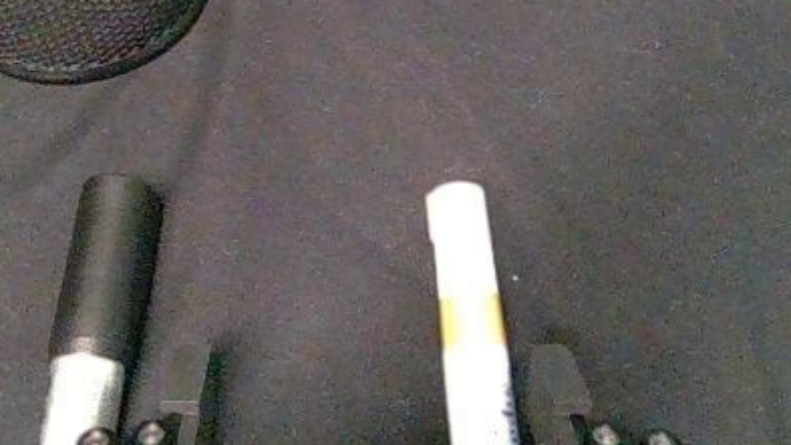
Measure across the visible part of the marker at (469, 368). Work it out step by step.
Physical size: about 1.5 cm
Endpoints: (444, 372), (510, 363)
Apparent size = sqrt((510 - 444)^2 + (372 - 363)^2) = 67 px
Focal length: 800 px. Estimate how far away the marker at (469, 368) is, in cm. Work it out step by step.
Distance = focal length * physical size / apparent size = 800 * 1.5 / 67 = 17.9 cm
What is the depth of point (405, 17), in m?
0.25
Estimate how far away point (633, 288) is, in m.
0.20
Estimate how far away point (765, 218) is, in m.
0.22
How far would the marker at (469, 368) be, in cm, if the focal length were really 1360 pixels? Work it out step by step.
Distance = focal length * physical size / apparent size = 1360 * 1.5 / 67 = 30.4 cm
